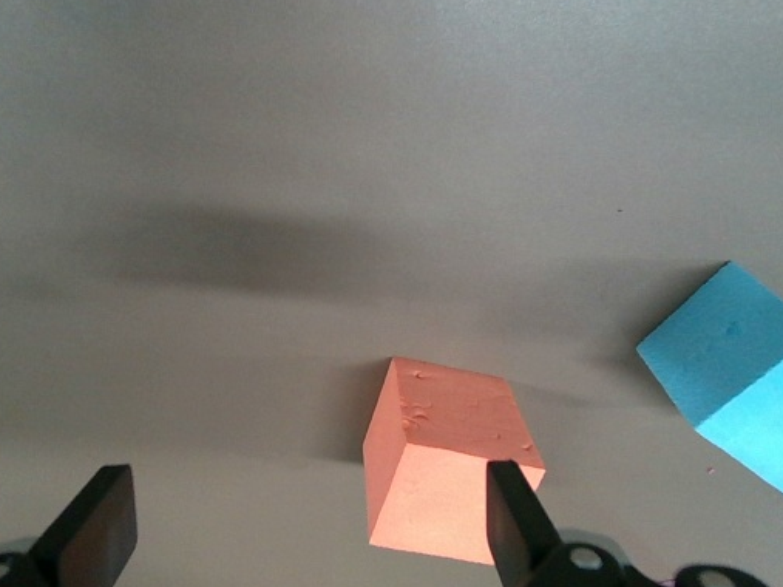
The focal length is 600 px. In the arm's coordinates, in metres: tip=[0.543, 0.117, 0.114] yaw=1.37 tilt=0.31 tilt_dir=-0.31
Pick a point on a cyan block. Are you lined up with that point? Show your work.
Cyan block: at (757, 379)
Spot straight below the gripper: (333, 272)
Gap right in the picture ≈ 0.165 m
Gap up in the picture ≈ -0.017 m
Picture right, in the arm's axes = (cos(yaw), sin(yaw)) = (cos(1.37), sin(1.37)) = (0.199, 0.980)
Picture up, in the arm's axes = (-sin(yaw), cos(yaw)) = (-0.980, 0.199)
Move = gap right · picture right + gap up · picture up = 0.165 · (0.199, 0.980) + (-0.017) · (-0.980, 0.199) = (0.049, 0.158) m
Target = tip + move = (0.543, 0.117) + (0.049, 0.158) = (0.592, 0.275) m
Distance to move = √(0.049² + 0.158²) = 0.165 m
Lined up (within 0.02 m)? 0.165 ≥ 0.02, so no
